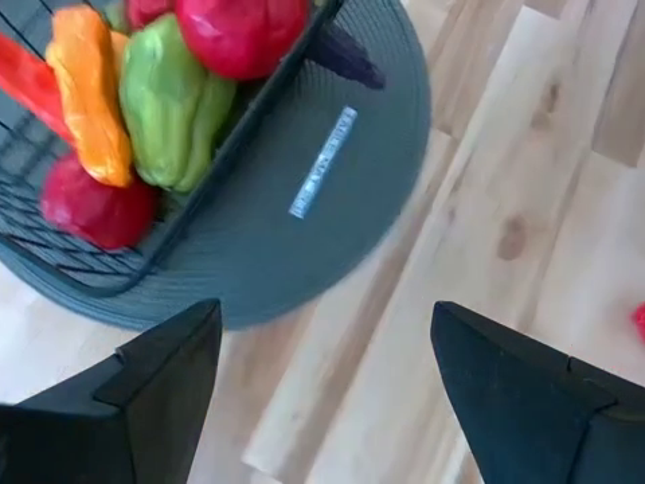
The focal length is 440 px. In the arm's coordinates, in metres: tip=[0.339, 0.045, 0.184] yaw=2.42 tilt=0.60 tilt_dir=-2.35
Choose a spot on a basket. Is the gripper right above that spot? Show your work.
Basket: at (26, 202)
Spot straight below the gripper: (300, 345)
Gap right in the picture: about -0.200 m
Gap up in the picture: about 0.101 m
Picture right, in the arm's axes = (cos(yaw), sin(yaw)) = (cos(2.42), sin(2.42)) = (-0.751, 0.661)
Picture up, in the arm's axes = (-sin(yaw), cos(yaw)) = (-0.661, -0.751)
Move = gap right * picture right + gap up * picture up = -0.200 * (-0.751, 0.661) + 0.101 * (-0.661, -0.751) = (0.083, -0.208) m
New position = tip + move = (0.339, 0.045) + (0.083, -0.208) = (0.422, -0.163) m
Length of the move = sqrt(0.083^2 + (-0.208)^2) = 0.224 m
Lined up (within 0.02 m)? 0.224 >= 0.02, so no
